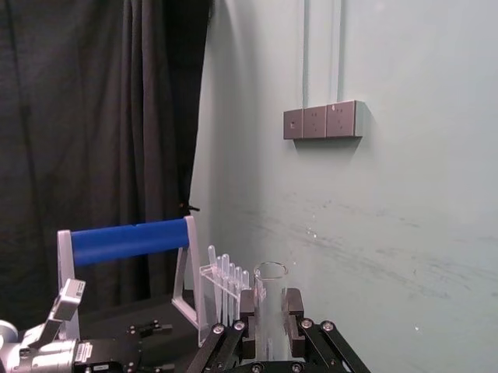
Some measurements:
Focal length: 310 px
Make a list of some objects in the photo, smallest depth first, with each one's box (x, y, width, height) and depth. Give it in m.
1. clear test tube: [242, 270, 8, 20]; 0.591 m
2. clear test tube: [234, 267, 8, 53]; 0.606 m
3. clear test tube: [228, 263, 7, 63]; 0.633 m
4. clear test tube: [222, 253, 8, 73]; 0.645 m
5. clear test tube: [208, 245, 13, 77]; 0.687 m
6. clear test tube rack: [198, 264, 53, 83]; 0.696 m
7. clear test tube: [215, 256, 8, 66]; 0.698 m
8. wall power socket: [284, 100, 78, 40]; 0.813 m
9. black curtain: [0, 0, 210, 328]; 1.213 m

